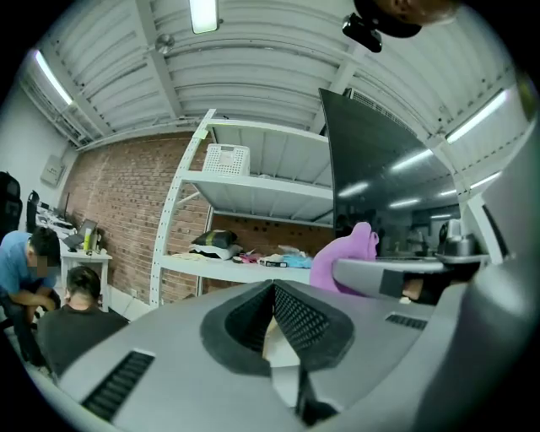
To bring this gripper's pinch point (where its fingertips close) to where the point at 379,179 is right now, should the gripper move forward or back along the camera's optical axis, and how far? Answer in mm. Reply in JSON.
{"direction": "forward", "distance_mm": 126}

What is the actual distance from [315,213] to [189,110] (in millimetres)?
2277

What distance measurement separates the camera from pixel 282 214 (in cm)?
115.7

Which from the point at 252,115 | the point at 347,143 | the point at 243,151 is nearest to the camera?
the point at 347,143

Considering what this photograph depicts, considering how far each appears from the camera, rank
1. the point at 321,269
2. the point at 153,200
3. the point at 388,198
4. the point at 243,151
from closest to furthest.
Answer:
the point at 321,269
the point at 388,198
the point at 243,151
the point at 153,200

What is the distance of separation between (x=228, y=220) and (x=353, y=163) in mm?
1101

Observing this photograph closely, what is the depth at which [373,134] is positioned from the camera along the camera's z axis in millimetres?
262

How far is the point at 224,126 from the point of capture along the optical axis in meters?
0.690

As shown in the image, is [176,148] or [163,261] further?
[176,148]

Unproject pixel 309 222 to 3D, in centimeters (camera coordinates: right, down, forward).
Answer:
(38.5, 4.4, 121.8)

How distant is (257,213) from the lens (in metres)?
1.163

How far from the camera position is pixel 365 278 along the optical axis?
0.083m

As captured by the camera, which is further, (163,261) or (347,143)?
(163,261)

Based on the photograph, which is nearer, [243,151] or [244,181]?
[244,181]

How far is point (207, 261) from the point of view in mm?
537

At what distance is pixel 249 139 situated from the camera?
827mm

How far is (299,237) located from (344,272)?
1.156 metres

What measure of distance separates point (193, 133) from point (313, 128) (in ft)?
5.389

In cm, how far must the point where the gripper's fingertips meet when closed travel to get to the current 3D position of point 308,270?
57.1

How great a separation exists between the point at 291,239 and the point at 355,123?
3.485ft

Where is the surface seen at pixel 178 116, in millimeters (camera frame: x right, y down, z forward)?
(-1331, -1476, 1333)

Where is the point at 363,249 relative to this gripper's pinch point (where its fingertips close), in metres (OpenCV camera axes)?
(0.088, -0.021, 0.003)

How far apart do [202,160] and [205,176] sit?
1.010 metres

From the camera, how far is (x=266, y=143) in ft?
2.774

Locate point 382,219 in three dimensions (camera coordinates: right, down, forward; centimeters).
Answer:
(24.0, 0.4, 22.0)

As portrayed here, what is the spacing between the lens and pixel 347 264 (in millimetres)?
106

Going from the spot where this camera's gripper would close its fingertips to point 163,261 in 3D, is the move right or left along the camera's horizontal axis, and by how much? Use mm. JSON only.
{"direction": "left", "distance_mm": 473}
